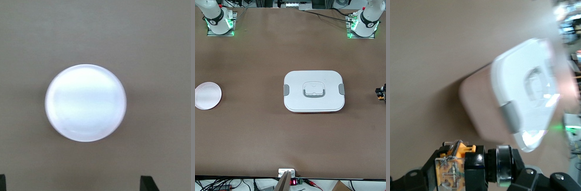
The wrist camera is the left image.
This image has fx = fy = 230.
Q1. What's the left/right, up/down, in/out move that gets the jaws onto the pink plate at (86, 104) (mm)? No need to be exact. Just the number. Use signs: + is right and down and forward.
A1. [4, -2, 378]

